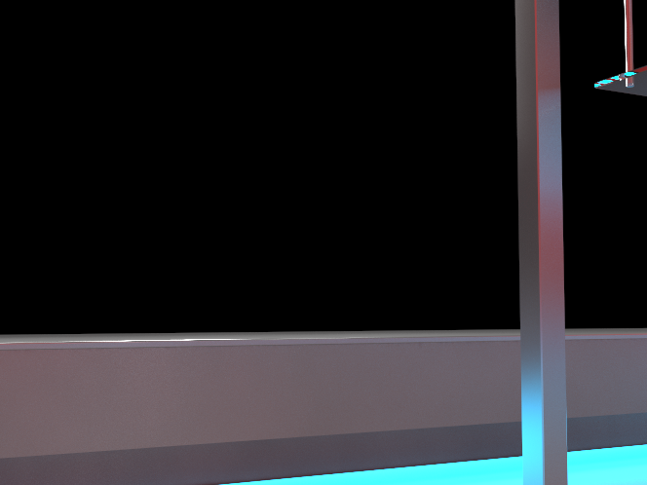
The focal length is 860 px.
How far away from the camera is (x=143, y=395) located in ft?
4.01

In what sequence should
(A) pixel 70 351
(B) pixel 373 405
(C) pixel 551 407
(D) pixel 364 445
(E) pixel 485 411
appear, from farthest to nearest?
(D) pixel 364 445 > (E) pixel 485 411 > (B) pixel 373 405 > (A) pixel 70 351 > (C) pixel 551 407

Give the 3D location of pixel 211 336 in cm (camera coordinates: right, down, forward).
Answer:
(-21, 18, 165)

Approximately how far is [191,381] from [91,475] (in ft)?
0.90

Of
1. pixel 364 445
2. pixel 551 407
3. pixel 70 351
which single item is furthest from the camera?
pixel 364 445

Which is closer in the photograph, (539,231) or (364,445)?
(539,231)

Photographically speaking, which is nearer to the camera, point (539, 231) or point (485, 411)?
point (539, 231)

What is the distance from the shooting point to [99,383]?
3.93ft

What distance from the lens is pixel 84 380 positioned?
1.19 meters

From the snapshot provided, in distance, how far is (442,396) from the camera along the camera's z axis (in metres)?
1.46

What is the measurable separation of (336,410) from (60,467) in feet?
1.47

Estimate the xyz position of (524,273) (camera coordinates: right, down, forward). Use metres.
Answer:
(0.16, 0.02, 0.69)

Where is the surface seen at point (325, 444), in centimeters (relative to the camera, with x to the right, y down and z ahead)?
(0, 37, 157)

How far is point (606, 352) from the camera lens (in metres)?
1.64

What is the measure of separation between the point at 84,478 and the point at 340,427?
0.42 metres

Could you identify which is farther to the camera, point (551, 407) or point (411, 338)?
point (411, 338)

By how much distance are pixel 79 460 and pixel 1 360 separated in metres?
0.30

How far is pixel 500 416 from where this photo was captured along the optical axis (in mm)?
1511

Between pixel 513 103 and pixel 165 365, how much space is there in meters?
1.70

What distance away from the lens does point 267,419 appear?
131 centimetres

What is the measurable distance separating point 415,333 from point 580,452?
43cm

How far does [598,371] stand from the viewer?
1.62 metres

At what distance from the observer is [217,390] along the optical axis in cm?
128
